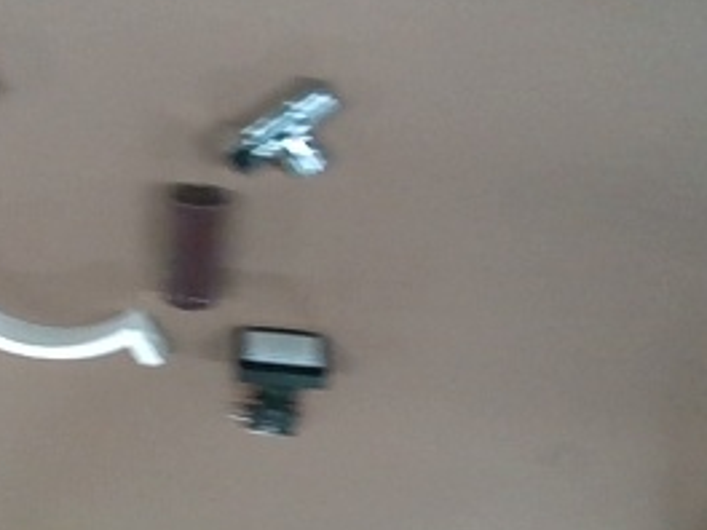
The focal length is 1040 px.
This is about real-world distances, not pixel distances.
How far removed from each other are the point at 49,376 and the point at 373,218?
206 millimetres

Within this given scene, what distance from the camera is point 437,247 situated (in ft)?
1.870

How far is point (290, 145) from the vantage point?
519 millimetres

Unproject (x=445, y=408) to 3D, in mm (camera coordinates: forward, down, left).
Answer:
(616, 83, -52)

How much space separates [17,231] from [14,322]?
0.178 ft

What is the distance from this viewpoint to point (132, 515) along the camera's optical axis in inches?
24.75

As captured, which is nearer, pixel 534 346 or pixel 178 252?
pixel 178 252

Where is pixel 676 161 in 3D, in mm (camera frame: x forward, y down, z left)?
(563, -53, -164)

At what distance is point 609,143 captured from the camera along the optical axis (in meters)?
0.554

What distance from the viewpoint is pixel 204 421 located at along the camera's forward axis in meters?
0.604

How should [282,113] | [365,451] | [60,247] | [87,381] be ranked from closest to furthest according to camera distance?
1. [282,113]
2. [60,247]
3. [87,381]
4. [365,451]

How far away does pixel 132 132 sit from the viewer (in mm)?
524

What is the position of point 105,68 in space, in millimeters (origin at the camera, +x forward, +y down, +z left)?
(509, -98, 124)

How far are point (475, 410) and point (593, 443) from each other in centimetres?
7.5

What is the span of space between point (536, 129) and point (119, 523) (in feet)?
1.117

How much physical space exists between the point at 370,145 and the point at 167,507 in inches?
10.17

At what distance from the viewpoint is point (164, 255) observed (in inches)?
21.90

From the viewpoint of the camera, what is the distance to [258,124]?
516 millimetres

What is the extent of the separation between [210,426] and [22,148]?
0.648 ft

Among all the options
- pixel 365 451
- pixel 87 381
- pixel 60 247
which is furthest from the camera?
pixel 365 451

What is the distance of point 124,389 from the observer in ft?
1.935

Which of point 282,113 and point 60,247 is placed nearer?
point 282,113

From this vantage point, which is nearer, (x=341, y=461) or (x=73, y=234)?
(x=73, y=234)
